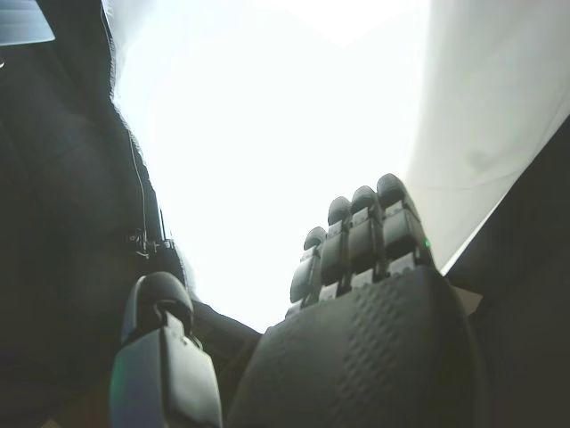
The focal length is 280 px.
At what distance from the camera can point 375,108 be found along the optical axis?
0.840 ft

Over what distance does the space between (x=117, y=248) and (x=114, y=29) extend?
41.3cm

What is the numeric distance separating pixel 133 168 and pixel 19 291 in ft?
1.47

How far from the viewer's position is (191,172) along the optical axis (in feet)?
1.54

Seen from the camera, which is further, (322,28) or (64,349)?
(64,349)

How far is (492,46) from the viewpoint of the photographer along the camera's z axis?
182 mm

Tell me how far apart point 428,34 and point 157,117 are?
1.300ft

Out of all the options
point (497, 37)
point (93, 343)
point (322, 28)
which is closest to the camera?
point (497, 37)

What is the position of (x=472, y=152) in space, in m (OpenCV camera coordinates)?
(0.139, -0.053, 0.227)

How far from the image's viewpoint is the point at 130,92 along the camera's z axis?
0.42 metres

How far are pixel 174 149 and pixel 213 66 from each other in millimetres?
166

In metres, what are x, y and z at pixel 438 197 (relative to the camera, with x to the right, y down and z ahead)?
(0.126, -0.018, 0.260)

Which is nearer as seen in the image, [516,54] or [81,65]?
[516,54]

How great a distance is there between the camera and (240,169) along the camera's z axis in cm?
41.7

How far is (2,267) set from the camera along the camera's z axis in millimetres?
576

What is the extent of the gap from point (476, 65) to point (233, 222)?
0.41 meters

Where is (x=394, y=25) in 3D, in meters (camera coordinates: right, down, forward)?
(0.072, -0.151, 0.216)

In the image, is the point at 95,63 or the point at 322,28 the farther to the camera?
the point at 95,63

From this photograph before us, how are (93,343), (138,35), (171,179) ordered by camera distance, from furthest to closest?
1. (93,343)
2. (171,179)
3. (138,35)

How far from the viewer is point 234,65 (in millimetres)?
333

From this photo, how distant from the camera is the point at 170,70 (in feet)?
1.24

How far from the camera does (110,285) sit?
2.066 feet

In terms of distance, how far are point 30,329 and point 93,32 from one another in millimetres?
715
